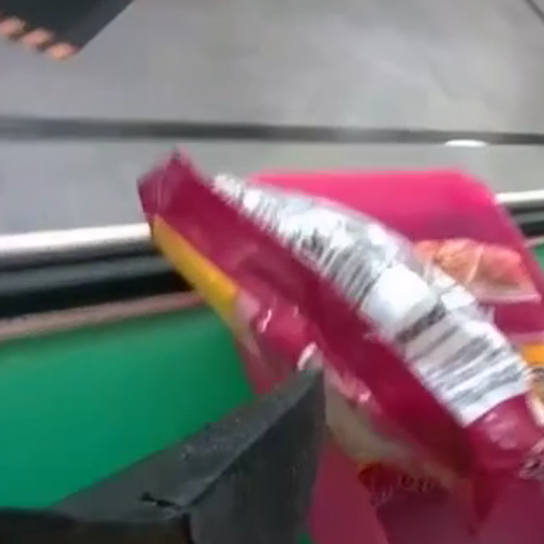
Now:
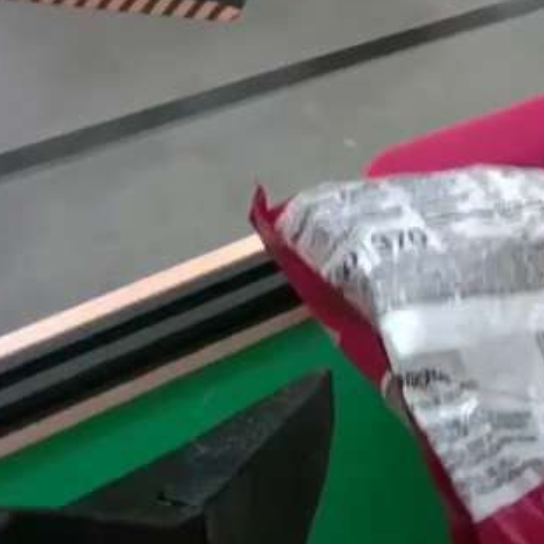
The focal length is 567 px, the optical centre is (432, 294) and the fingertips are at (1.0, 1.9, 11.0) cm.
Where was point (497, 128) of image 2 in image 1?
[352, 185]
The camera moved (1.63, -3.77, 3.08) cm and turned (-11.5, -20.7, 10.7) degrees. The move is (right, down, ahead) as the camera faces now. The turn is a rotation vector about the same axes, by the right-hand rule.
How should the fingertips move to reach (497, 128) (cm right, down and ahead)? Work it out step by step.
Same point in image 1: (352, 185)
Lens distortion: small
Without the rotation = (352, 185) rotated by (11.5, 20.7, -10.7) degrees = (528, 57)
Parallax in y = 57 − 128 = -71 px
Pixels from centre = 57 − 294 = -237 px
Depth = (focal length × move down − pixels from centre × move ahead) / parallax = (567 × (-3.77) − (-237) × 3.08) / (-71) = (-2137.59 − (-729.96)) / (-71) = -1407.63 / (-71) = 19.8 cm
Right of the camera = (x − centre x) × depth / focal length = (497 − 432) × 19.8 / 567 = 2.3 cm
Down from the camera = (y − centre y) × depth / focal length = (128 − 294) × 19.8 / 567 = -5.8 cm
Offset = (right, down, depth) − fingertips = (2.3, -5.8, 19.8) − (1.0, 1.9, 11.0) = (1.3, -7.7, 8.8) cm
Between the fingers? no
